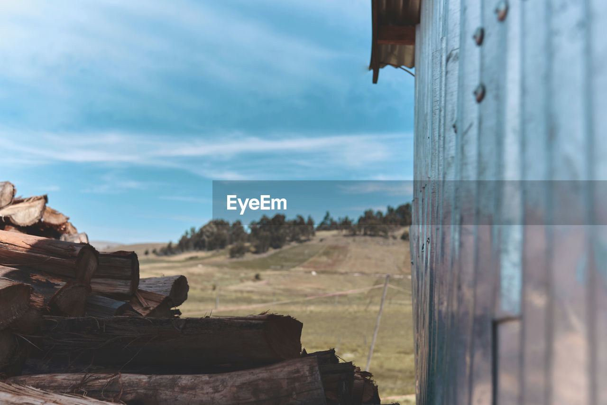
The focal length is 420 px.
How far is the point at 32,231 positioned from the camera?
636 cm

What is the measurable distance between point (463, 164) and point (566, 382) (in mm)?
908

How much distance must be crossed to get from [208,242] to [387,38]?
6594cm

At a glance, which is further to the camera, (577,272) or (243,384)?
(243,384)

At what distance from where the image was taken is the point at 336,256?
54.1 m

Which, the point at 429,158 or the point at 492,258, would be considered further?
the point at 429,158

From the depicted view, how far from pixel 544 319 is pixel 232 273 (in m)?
42.0

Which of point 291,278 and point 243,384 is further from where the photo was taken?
point 291,278

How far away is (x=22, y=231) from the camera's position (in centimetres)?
613

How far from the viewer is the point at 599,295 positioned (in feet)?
3.96

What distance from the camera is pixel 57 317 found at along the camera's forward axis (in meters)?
3.27

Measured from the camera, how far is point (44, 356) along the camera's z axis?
10.6 feet

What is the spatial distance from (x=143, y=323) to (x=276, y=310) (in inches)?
726

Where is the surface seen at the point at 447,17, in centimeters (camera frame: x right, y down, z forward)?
(87, -111, 252)

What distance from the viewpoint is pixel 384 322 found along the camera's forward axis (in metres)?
20.3

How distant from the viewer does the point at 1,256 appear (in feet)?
12.7

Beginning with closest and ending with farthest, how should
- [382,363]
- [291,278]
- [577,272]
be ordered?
1. [577,272]
2. [382,363]
3. [291,278]

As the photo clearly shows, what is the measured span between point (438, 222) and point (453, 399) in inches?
40.4

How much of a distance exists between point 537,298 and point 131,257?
13.0 feet

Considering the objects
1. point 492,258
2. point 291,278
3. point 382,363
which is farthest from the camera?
point 291,278

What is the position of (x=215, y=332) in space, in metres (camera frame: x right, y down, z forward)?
(-0.61, 0.90, 2.89)

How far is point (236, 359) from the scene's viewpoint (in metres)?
2.95

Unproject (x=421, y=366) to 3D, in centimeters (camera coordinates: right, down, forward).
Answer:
(102, 143, 362)
